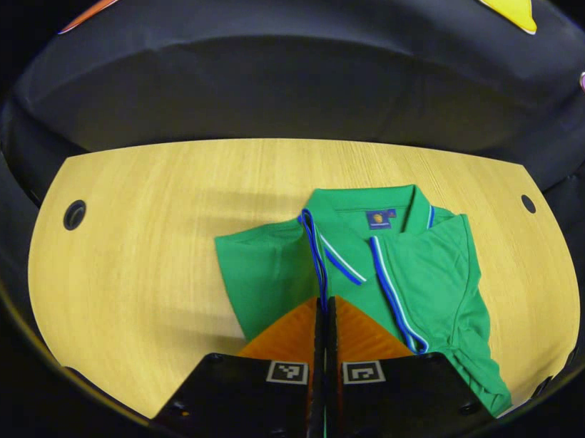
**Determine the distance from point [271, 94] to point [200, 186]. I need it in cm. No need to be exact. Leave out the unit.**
16

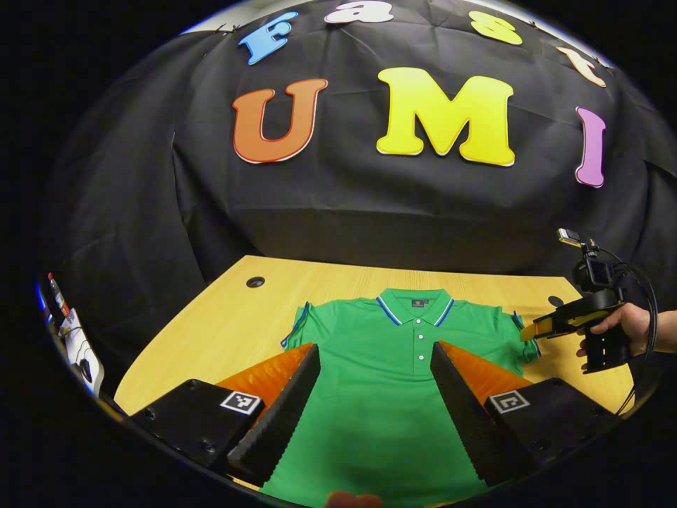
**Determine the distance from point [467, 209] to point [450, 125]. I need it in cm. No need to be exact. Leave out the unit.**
24

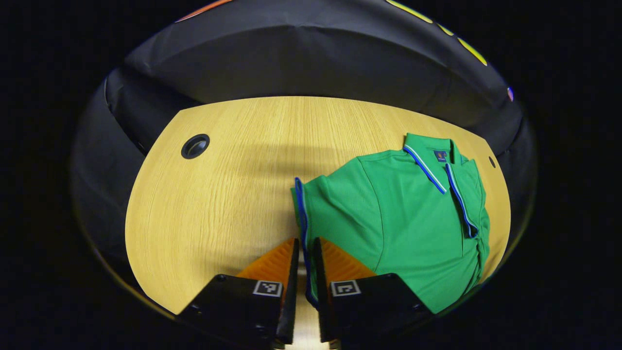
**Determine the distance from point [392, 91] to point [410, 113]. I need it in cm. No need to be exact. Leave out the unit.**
7

